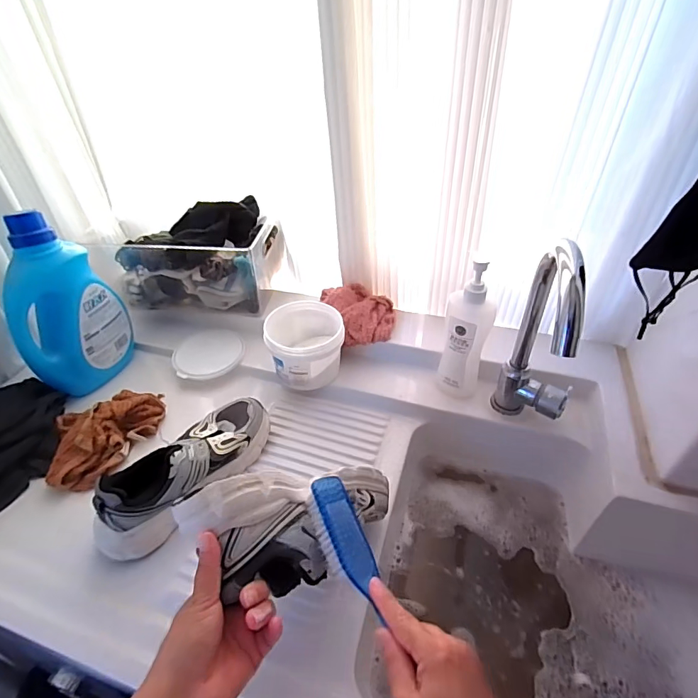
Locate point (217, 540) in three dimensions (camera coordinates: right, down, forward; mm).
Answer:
(-110, 160, 355)

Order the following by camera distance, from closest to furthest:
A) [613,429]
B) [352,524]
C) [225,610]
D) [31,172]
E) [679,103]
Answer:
[225,610]
[352,524]
[679,103]
[613,429]
[31,172]

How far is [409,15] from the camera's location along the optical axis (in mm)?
467

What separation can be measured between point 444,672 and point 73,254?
2.257ft

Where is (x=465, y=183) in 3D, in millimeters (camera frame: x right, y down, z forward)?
(160, -227, 582)

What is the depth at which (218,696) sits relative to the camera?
0.319 meters

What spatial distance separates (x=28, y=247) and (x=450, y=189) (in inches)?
23.19

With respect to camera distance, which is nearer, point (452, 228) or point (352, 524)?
point (352, 524)

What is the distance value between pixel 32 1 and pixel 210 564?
30.55 inches

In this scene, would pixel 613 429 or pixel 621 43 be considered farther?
pixel 613 429

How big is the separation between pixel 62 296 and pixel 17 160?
9.16 inches

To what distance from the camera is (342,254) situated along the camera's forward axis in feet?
2.373

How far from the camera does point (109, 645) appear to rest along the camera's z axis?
486mm

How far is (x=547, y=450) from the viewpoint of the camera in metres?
0.646

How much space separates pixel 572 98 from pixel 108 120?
2.380ft

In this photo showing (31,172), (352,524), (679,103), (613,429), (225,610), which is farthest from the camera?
(31,172)

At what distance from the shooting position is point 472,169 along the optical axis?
56.8 centimetres

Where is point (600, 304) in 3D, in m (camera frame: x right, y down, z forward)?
(0.384, -0.068, 0.650)

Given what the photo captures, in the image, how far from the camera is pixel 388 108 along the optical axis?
547 mm

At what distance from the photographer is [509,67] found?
48.5cm

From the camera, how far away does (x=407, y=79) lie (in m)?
0.513

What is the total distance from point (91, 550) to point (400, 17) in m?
0.710

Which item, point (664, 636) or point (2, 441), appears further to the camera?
point (2, 441)
